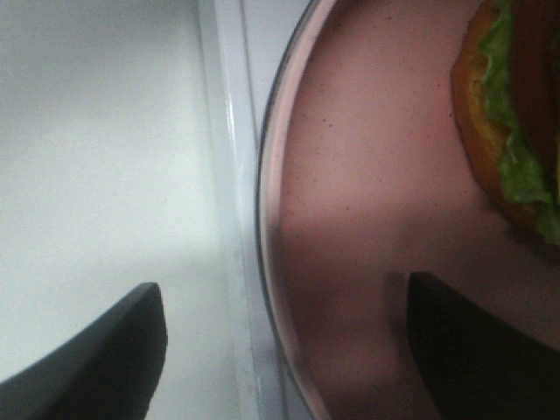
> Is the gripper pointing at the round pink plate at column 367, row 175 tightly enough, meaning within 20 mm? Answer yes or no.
No
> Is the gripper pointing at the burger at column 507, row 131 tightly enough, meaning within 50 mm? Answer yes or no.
No
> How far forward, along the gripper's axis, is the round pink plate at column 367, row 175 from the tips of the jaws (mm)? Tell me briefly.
34 mm in the pointing direction.
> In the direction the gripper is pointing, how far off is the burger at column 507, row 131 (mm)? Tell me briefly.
About 21 mm along the axis.
